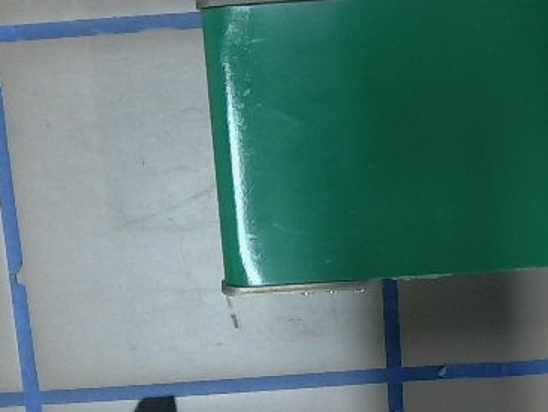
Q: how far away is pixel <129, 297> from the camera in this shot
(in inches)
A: I'd say 18.3 inches.
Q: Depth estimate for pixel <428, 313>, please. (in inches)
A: Pixel <428, 313> sits about 17.8 inches away.
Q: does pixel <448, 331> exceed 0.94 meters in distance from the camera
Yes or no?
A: no
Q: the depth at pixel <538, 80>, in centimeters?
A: 35.0 centimeters from the camera.
